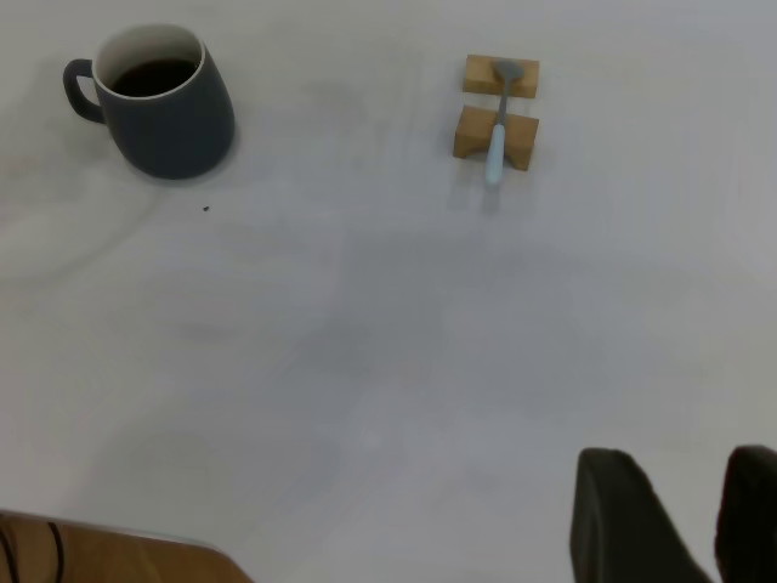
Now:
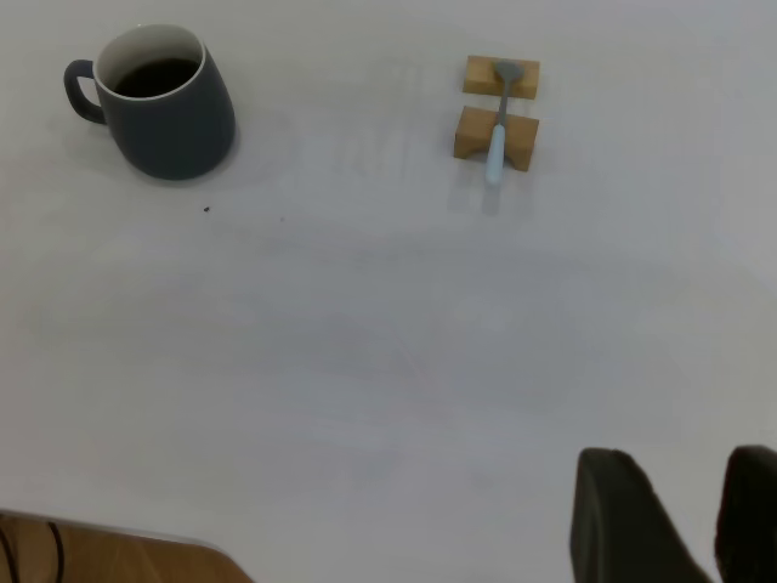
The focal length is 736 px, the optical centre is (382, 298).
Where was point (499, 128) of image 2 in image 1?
[499, 127]
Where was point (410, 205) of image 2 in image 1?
[410, 205]
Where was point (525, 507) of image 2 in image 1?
[524, 507]
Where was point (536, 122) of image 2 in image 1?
[535, 121]
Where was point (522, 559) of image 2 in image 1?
[521, 559]
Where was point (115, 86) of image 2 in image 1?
[113, 85]
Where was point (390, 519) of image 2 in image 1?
[389, 519]
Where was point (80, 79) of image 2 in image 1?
[79, 78]
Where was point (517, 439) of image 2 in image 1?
[517, 439]
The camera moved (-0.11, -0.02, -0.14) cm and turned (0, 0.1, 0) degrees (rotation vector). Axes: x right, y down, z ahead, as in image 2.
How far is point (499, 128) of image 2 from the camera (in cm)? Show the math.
Same point in image 1: (499, 127)
Lens distortion: small
With the camera's turn undone = (499, 127) rotated by (0, -0.1, 0) degrees = (498, 127)
Shift in x = 498 − 499 = -1 px, too small to triangulate
Depth ≈ 56.4 cm
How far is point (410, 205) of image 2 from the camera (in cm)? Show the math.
Same point in image 1: (410, 205)
Lens distortion: small
With the camera's turn undone = (410, 205) rotated by (0, -0.1, 0) degrees = (409, 205)
Shift in x = 409 − 410 = -1 px, too small to triangulate
Depth ≈ 56.5 cm
